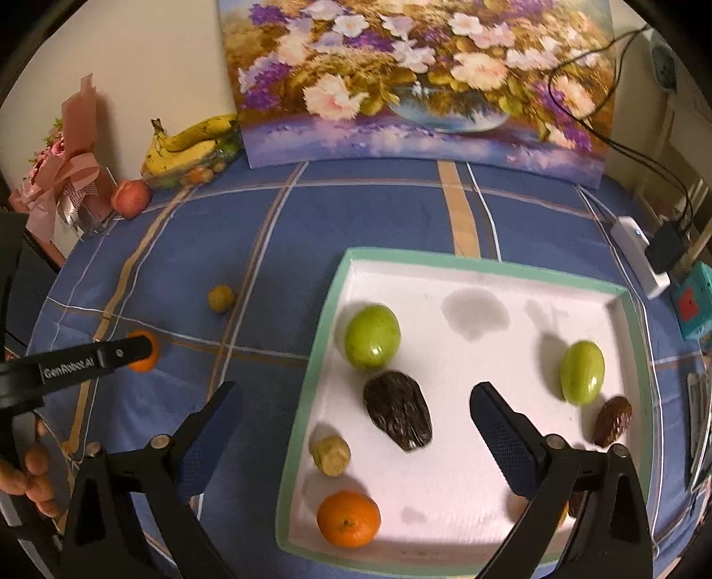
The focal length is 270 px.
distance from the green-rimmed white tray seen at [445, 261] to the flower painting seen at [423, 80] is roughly 10.2 in
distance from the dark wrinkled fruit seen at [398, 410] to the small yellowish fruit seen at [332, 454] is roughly 2.0 in
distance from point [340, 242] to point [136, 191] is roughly 17.2 in
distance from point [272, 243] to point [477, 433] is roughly 10.3 in
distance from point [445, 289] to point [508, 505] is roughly 7.3 in
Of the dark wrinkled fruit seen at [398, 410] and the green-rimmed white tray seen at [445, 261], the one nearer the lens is the dark wrinkled fruit.
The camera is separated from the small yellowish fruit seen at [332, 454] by 5.9 in.
